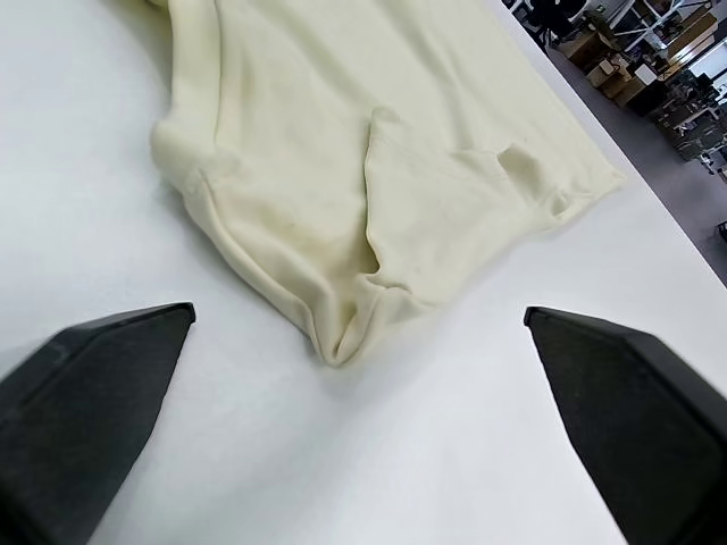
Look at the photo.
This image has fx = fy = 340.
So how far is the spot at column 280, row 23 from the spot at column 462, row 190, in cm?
~12.7 cm
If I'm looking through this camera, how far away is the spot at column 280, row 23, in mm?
I'd say 173 mm.
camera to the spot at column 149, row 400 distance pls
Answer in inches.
I'd say 3.1 in.
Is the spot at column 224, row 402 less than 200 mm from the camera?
Yes
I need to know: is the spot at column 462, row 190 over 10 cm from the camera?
Yes
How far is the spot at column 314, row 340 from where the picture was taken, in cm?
11.7 cm or so.
